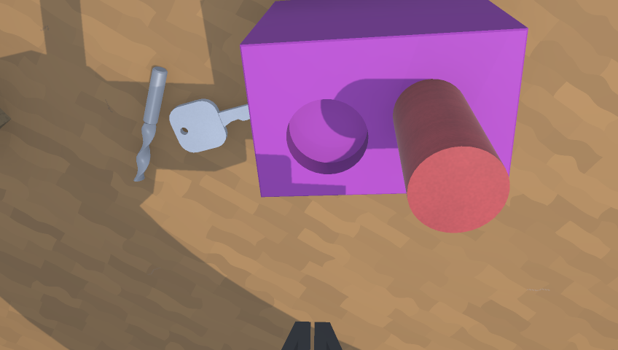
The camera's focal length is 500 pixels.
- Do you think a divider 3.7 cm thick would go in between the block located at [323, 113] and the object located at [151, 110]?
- Yep.
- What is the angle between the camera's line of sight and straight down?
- 29°.
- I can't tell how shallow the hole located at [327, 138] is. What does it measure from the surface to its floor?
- 0.9 cm.
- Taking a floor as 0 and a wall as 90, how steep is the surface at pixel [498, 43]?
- 0°.
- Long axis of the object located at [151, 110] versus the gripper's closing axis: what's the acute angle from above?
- 72°.
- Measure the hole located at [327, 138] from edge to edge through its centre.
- 2.7 cm.
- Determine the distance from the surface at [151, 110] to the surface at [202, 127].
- 2.6 cm.
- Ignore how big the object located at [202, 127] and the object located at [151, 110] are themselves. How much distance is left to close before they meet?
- 0.5 cm.
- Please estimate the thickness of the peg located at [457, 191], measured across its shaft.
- 2.3 cm.
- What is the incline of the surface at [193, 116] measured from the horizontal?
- 0°.
